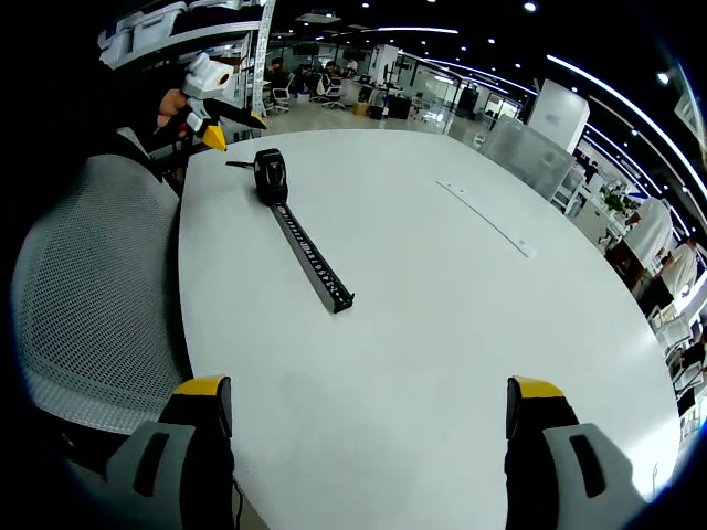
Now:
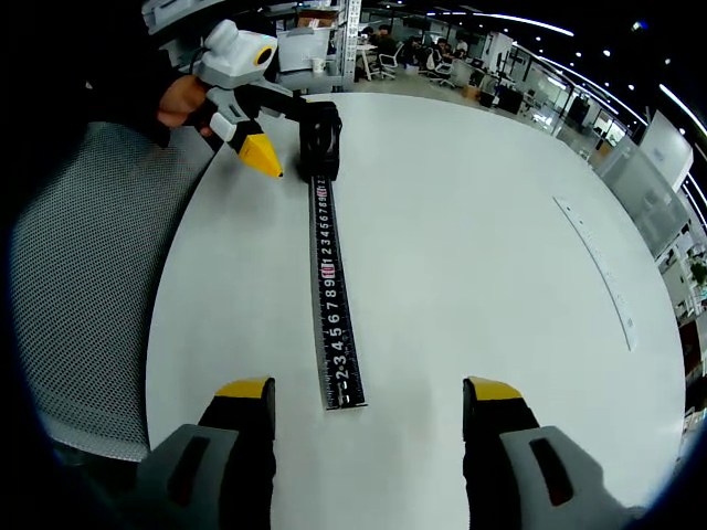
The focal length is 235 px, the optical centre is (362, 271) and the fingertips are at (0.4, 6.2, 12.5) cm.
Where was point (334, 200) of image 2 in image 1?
[293, 214]
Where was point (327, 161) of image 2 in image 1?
[280, 190]
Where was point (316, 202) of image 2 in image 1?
[282, 217]
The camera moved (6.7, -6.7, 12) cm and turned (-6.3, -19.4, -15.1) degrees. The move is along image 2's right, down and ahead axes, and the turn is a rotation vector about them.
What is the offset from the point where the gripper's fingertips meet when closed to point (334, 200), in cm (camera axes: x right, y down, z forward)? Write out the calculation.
In image 1: (293, 214)
Lens distortion: too large to triangulate
Estimated depth ≈ 22.8 cm
Right of the camera ≈ -2.8 cm
Down from the camera ≈ -7.2 cm
Offset = (right, down, depth) - fingertips = (-2.8, -7.2, 22.8) - (0.4, 6.2, 12.5) = (-3.2, -13.4, 10.3) cm
Is that point where the fingertips would close? no
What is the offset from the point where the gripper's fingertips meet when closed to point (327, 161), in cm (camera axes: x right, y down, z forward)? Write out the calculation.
In image 1: (280, 190)
Lens distortion: too large to triangulate
Estimated depth ≈ 23.5 cm
Right of the camera ≈ -3.8 cm
Down from the camera ≈ -12.0 cm
Offset = (right, down, depth) - fingertips = (-3.8, -12.0, 23.5) - (0.4, 6.2, 12.5) = (-4.2, -18.2, 11.0) cm
Is that point where the fingertips would close? no
